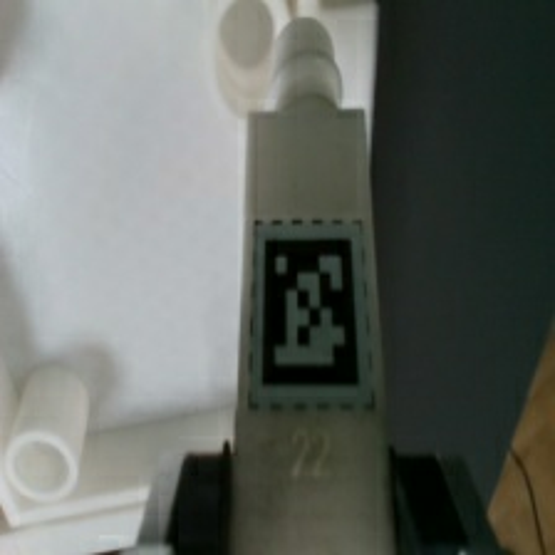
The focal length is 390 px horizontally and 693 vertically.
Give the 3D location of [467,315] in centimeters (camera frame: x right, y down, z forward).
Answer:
(11.9, 1.5, 25.2)

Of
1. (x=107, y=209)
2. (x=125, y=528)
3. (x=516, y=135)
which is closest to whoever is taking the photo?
(x=107, y=209)

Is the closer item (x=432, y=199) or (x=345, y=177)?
(x=345, y=177)

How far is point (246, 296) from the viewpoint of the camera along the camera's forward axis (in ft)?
0.269

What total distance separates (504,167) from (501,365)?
0.326 feet

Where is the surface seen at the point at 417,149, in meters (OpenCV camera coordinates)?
(0.070, -0.036, 0.201)

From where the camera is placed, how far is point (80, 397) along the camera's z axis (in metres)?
0.215

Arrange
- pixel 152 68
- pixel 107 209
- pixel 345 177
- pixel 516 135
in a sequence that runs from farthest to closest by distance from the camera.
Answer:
1. pixel 516 135
2. pixel 107 209
3. pixel 152 68
4. pixel 345 177

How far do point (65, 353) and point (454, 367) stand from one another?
0.243m

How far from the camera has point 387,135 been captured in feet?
0.641

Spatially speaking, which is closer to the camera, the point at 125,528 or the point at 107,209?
the point at 107,209

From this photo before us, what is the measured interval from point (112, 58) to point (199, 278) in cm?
7.4

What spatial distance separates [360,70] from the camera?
0.556ft

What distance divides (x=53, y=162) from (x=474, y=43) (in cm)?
19.4

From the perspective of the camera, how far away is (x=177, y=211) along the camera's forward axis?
191 mm

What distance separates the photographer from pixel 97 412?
0.230m

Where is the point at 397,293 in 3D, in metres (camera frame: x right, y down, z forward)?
(0.070, 0.007, 0.237)

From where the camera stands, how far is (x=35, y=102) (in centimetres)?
16.3

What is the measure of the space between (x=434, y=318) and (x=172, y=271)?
0.531ft

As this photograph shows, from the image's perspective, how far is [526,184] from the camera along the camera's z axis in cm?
22.0

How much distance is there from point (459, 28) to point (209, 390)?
17.2 cm

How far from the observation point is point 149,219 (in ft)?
0.623

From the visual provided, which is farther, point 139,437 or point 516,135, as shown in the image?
point 139,437
